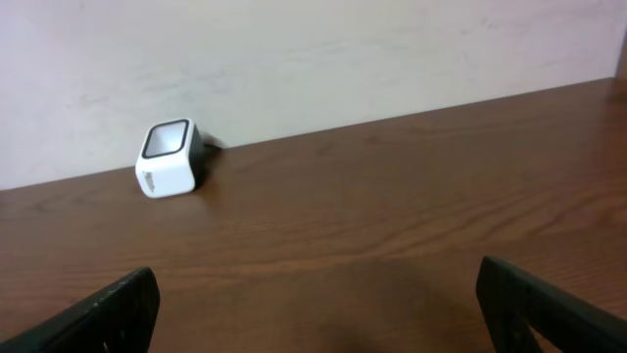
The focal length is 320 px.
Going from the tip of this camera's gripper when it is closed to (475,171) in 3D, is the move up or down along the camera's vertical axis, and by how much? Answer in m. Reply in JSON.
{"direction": "up", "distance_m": 0.040}

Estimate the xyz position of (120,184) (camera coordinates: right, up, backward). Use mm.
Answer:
(-348, -18, -577)

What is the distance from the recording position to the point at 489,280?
9.0 centimetres

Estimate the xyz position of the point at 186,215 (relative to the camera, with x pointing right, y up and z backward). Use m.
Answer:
(-0.174, -0.056, -0.446)

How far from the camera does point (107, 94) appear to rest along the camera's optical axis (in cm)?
57.3

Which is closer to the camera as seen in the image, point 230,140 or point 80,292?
point 80,292

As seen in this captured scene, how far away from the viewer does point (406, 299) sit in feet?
0.88

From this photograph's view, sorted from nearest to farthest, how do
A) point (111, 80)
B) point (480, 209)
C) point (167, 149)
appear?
point (480, 209)
point (167, 149)
point (111, 80)

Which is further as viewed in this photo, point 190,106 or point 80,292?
point 190,106

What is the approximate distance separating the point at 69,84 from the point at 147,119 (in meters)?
0.14

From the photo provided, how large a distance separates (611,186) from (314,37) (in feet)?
1.44

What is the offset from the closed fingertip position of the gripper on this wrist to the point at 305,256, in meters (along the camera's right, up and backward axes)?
(-0.006, -0.050, -0.239)

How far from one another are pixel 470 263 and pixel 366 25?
1.332 feet

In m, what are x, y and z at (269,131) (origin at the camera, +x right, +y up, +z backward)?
(-0.078, 0.083, -0.612)

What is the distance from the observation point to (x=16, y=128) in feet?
1.98

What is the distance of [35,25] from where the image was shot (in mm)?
518

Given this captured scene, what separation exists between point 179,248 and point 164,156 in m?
0.17

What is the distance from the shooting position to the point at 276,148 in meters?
0.58

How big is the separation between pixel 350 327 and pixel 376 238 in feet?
0.34

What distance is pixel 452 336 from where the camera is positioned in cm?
23.3

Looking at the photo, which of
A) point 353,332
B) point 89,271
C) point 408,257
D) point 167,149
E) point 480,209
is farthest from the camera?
point 167,149

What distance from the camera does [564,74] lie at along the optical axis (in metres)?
0.56

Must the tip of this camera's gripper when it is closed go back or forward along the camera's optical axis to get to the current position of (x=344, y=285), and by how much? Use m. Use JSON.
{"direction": "forward", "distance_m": 0.197}

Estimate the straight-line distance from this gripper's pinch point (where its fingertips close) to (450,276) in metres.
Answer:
0.23

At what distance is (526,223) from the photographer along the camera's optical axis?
313 millimetres

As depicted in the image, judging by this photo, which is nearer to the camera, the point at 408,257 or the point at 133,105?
the point at 408,257

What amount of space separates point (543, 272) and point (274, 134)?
46.7cm
